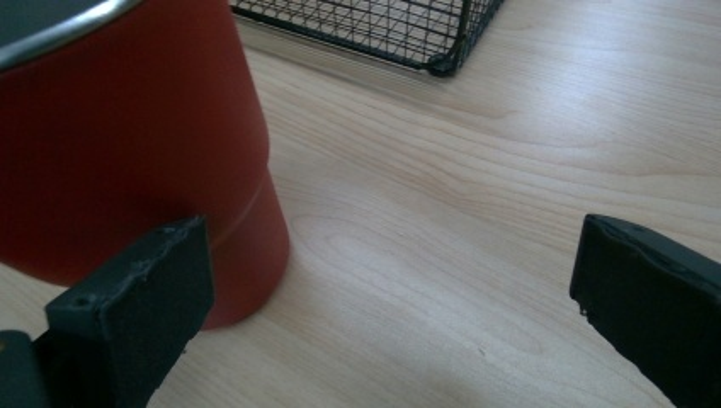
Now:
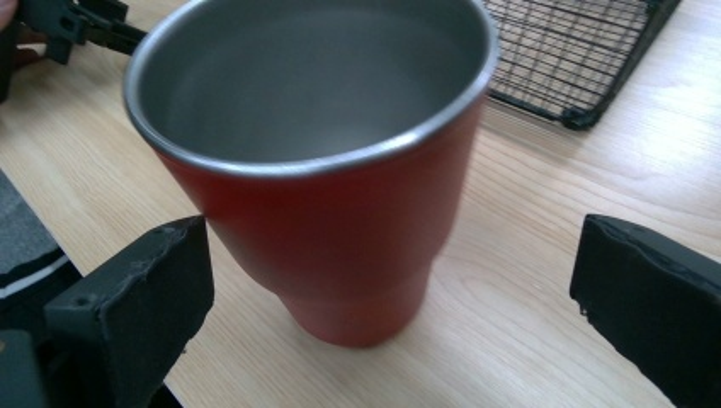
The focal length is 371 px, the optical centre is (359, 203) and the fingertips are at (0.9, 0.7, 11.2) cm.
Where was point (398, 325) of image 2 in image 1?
[262, 296]
